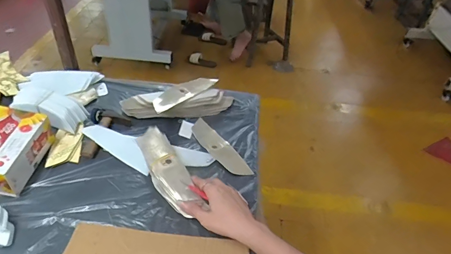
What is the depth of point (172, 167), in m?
0.591
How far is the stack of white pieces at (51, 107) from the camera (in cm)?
73.1
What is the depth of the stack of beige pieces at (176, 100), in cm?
76.1
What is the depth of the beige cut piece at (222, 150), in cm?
69.5
